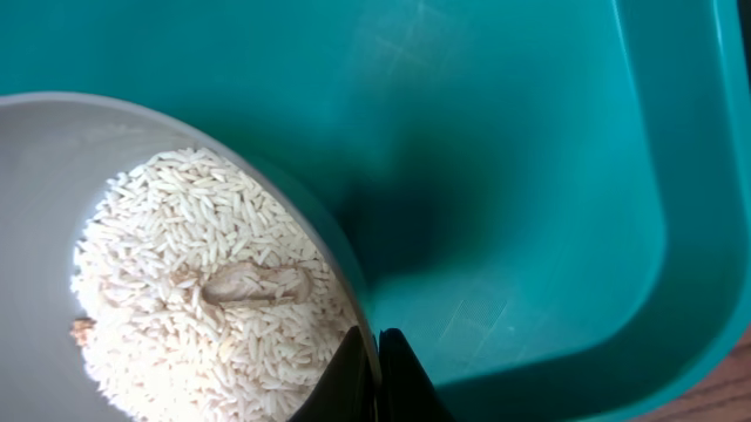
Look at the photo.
Prompt: Sideways, where's the teal tray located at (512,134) compared to the fingertips?
Response: right by 4 centimeters

Prompt: In this wrist-cam shot, should you move up or down to point straight at the teal tray?
Response: up

Prompt: How far is the teal tray from me, looking through this camera?
Response: 11 centimeters

